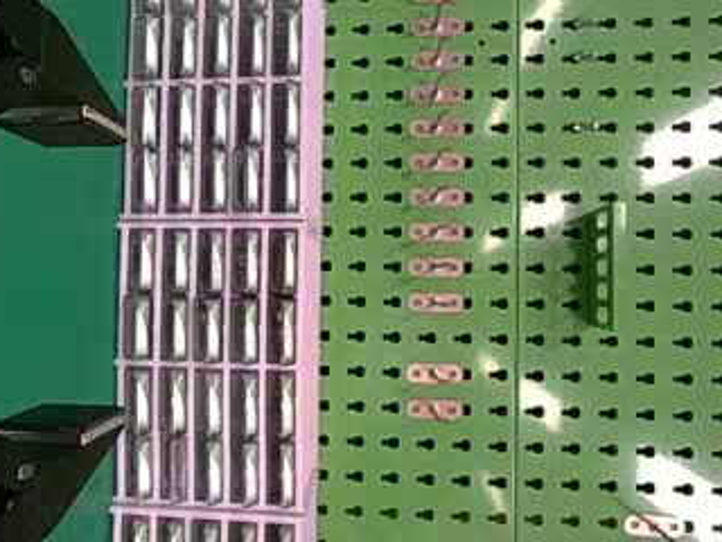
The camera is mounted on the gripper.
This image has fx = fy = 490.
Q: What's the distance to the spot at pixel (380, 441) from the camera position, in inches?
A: ~26.9 in.
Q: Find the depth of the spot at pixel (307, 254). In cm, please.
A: ~60.0 cm.
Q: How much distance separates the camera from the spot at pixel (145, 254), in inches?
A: ~21.7 in.
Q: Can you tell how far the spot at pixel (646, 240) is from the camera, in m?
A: ~0.681 m.
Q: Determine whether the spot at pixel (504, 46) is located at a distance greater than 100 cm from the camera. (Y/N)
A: N.
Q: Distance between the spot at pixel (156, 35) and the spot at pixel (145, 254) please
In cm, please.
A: ~25.7 cm.
